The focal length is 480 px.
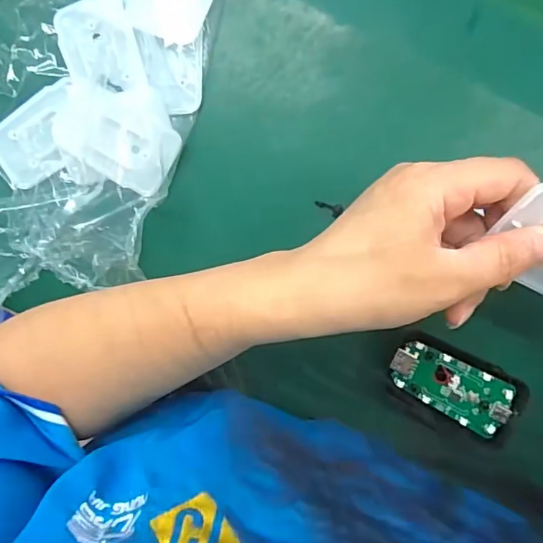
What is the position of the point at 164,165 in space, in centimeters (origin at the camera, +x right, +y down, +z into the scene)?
(-6.4, -6.4, 28.3)

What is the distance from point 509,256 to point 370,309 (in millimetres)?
60

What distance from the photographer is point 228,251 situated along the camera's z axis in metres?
0.30

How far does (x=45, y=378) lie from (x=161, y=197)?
11.9cm

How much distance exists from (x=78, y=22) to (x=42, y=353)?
194mm

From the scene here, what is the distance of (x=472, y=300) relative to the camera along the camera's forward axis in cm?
22.8

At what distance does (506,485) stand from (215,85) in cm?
27.0

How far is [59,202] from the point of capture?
28.1 cm

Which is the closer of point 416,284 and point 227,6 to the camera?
point 416,284

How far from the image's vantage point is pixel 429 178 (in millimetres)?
193

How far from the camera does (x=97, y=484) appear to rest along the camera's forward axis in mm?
198

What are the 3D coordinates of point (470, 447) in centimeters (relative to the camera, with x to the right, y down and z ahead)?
(10.7, 9.5, 27.4)

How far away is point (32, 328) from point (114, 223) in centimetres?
7.6

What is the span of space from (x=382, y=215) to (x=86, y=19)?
218 millimetres

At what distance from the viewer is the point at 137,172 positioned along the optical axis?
0.28m

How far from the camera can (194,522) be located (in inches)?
6.73

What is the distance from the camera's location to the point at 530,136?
29.1 cm

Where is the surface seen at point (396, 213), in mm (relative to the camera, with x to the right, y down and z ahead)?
(49, -23, 190)

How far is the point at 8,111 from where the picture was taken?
0.28 meters
